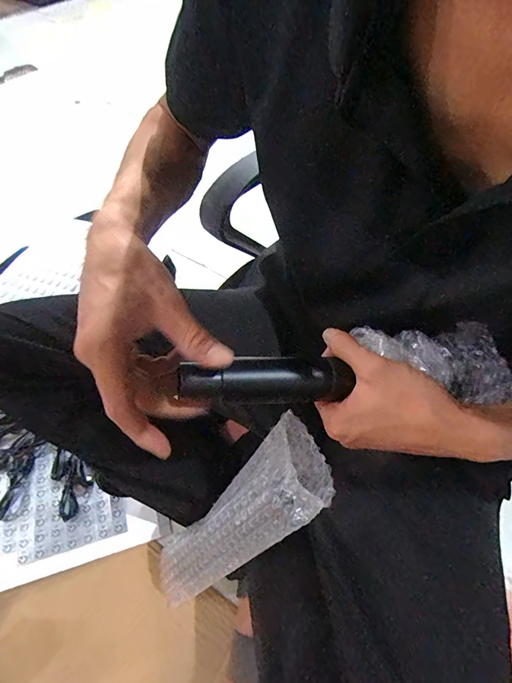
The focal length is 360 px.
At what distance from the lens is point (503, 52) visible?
6.37 inches

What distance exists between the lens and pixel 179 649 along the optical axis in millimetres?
432

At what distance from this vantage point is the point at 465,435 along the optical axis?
236 millimetres

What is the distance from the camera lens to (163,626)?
447 millimetres

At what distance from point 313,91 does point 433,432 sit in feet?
0.99

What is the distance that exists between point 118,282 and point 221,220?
12.56 inches

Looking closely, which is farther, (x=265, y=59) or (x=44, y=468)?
(x=44, y=468)

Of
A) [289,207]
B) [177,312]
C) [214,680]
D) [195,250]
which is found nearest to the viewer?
[177,312]

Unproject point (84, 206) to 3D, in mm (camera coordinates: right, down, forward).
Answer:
(-963, -757, 2011)

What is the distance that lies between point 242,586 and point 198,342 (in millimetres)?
344

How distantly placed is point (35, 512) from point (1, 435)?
13.6 cm

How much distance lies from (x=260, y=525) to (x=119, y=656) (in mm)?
290

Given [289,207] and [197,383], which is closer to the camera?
[197,383]

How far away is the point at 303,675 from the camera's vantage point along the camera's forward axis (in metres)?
0.30

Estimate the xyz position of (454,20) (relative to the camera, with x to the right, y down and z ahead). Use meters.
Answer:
(0.092, -0.149, 0.166)

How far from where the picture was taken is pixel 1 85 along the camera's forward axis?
1224 mm

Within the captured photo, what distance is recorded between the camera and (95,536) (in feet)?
1.59

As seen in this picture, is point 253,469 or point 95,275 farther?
point 253,469

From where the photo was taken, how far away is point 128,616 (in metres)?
0.45

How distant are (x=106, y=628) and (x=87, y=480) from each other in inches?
7.09

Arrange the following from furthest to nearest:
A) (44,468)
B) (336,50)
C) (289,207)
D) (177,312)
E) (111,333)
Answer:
1. (44,468)
2. (289,207)
3. (336,50)
4. (177,312)
5. (111,333)

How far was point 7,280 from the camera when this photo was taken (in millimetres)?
624

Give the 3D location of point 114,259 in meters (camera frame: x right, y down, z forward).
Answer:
(-0.091, -0.053, 0.230)
